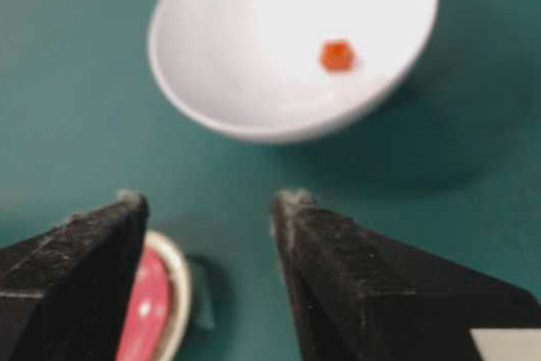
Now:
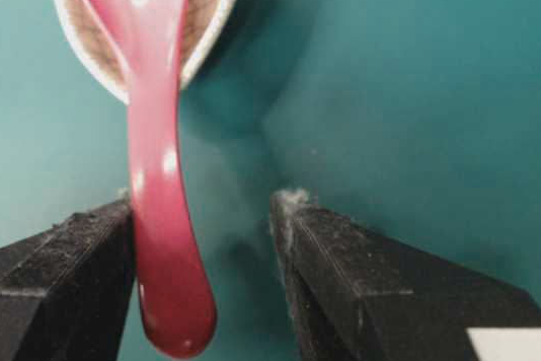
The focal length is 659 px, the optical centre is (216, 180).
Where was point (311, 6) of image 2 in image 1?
[226, 346]
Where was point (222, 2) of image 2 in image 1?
[170, 351]
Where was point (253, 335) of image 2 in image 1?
out of view
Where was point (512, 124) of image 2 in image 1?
out of view
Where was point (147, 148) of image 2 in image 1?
out of view
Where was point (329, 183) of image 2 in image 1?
out of view
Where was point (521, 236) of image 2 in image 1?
out of view
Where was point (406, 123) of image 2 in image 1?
out of view
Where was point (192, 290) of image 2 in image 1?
out of view
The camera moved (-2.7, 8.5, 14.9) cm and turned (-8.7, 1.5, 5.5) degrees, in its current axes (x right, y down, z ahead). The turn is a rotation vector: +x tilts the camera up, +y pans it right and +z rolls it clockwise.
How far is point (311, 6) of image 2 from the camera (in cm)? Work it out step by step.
Same point in image 1: (226, 346)
Lens distortion: small
Corrected for the turn = (226, 346) rotated by (8.7, -1.5, -5.5) degrees = (219, 242)
Disparity in y = 242 − 6 = 236 px
Pixels from centre = 242 − 180 = 62 px
Depth = (focal length × move down − pixels from centre × move ahead) / disparity = (659 × 8.5 − 62 × 14.9) / 236 = (5601.5 − 923.8) / 236 = 4677.7 / 236 = 19.8 cm
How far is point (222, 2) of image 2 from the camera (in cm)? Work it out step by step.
Same point in image 1: (170, 351)
Lens distortion: small
Corrected for the turn = (170, 351) rotated by (8.7, -1.5, -5.5) degrees = (166, 252)
Disparity in y = 252 − 2 = 250 px
Pixels from centre = 252 − 180 = 72 px
Depth = (focal length × move down − pixels from centre × move ahead) / disparity = (659 × 8.5 − 72 × 14.9) / 250 = (5601.5 − 1072.8) / 250 = 4528.7 / 250 = 18.1 cm
